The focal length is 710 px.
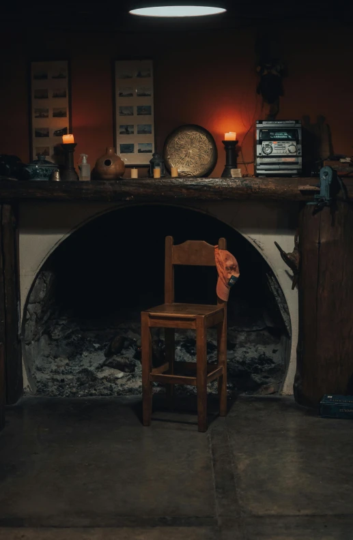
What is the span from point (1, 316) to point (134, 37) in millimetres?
2204

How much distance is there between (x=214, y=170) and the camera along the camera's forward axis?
16.8 ft

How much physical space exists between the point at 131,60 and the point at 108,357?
234 cm

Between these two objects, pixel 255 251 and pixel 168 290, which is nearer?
pixel 168 290

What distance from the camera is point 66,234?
494cm

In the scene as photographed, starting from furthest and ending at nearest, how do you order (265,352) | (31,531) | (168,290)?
(265,352) > (168,290) > (31,531)

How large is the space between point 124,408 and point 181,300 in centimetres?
156

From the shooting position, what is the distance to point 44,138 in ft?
17.0

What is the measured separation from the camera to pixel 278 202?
4.81 m

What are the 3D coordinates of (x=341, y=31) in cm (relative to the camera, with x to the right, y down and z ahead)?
(116, -168, 496)

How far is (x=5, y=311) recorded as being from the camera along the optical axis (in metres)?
4.83

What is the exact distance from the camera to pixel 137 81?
5098 mm

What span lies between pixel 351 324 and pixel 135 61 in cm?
240

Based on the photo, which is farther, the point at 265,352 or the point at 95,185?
the point at 265,352

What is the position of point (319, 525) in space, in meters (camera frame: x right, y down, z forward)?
(0.62, 1.10, 3.05)

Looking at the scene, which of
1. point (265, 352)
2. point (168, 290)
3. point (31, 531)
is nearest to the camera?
point (31, 531)

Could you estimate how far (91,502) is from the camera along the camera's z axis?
329cm

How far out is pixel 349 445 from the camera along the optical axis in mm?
3982

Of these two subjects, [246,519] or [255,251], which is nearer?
[246,519]

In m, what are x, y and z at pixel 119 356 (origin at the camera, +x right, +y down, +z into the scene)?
(-0.46, 0.70, 5.72)

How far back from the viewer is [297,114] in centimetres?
503

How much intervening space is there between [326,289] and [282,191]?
2.29 ft

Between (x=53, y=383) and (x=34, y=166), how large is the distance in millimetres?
1653
